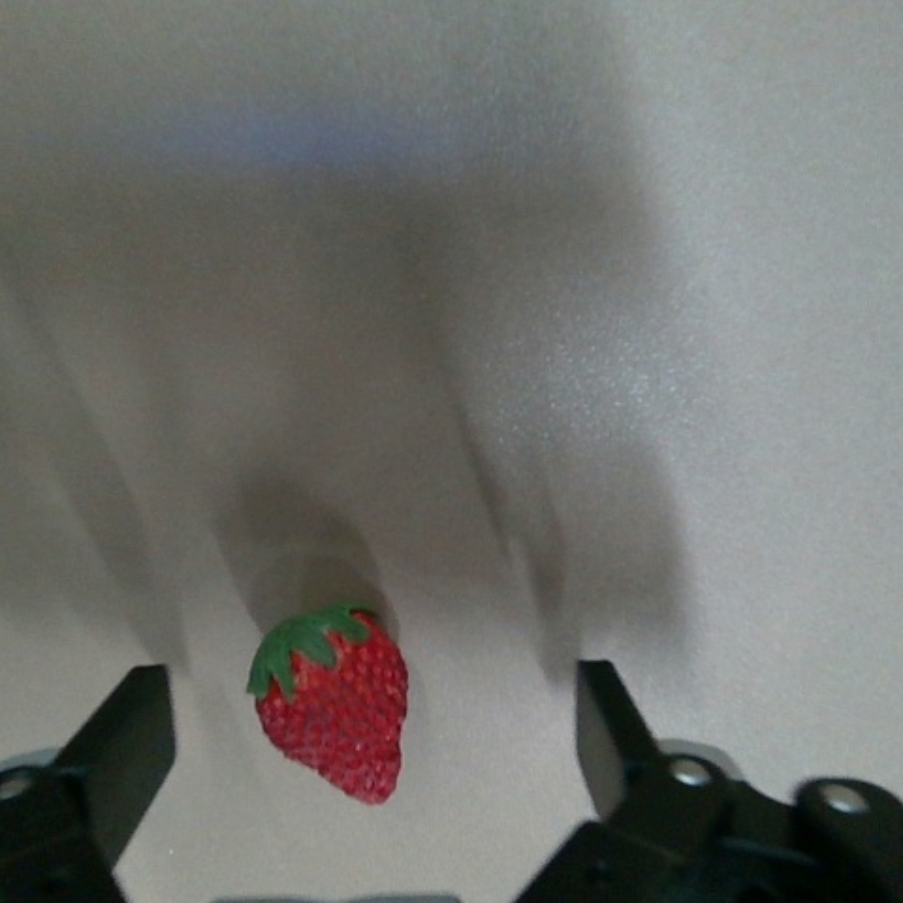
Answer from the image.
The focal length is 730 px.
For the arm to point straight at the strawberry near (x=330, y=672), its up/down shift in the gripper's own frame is 0.021 metres up.
